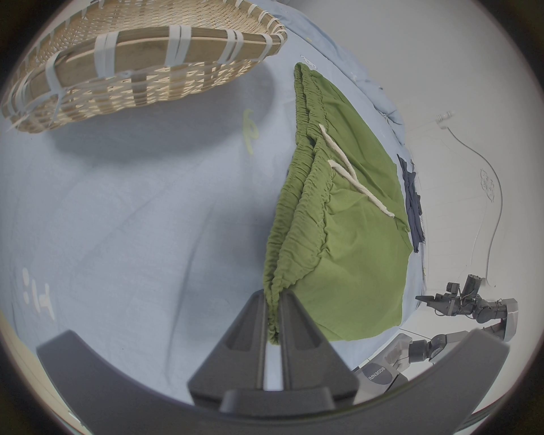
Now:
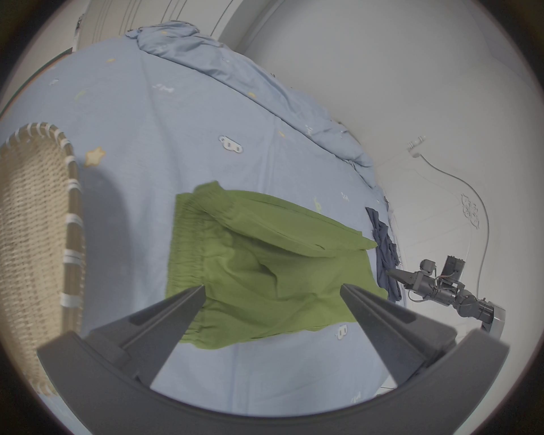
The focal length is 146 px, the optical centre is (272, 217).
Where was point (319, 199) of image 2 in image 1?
[367, 122]
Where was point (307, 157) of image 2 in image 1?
[355, 93]
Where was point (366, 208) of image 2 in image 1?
[398, 155]
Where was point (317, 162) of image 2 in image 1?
[361, 100]
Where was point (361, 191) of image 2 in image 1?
[393, 141]
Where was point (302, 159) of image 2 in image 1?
[352, 92]
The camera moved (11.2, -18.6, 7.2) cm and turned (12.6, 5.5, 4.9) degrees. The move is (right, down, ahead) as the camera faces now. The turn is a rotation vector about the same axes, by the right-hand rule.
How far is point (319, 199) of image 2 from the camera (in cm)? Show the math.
Match in image 1: (367, 122)
Lens distortion: too large to triangulate
Depth by eye ≈ 36.8 cm
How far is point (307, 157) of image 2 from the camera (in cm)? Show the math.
Match in image 1: (355, 93)
Lens distortion: too large to triangulate
Depth by eye ≈ 42.9 cm
